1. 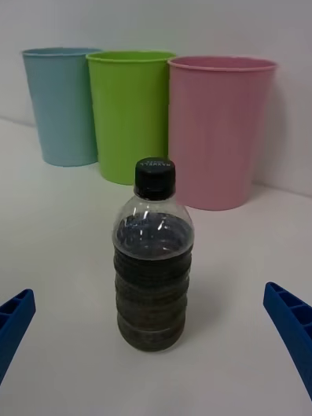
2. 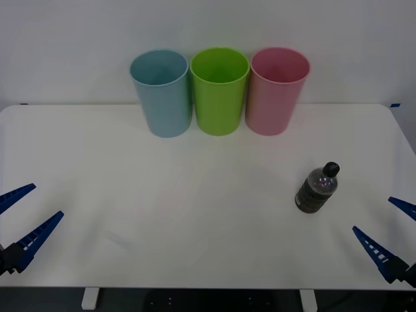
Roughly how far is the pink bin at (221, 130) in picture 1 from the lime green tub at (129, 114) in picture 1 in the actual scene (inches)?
6.6 in
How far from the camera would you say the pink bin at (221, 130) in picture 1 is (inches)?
18.0 in
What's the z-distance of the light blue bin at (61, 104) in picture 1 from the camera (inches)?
23.7 in
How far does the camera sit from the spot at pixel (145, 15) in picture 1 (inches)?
22.9 in
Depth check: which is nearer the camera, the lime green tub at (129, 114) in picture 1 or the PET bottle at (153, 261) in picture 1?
the PET bottle
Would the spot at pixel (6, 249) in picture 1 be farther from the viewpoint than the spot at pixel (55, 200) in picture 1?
no
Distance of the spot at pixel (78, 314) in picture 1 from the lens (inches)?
13.2 in
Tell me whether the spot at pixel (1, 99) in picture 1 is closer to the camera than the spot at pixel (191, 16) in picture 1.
no
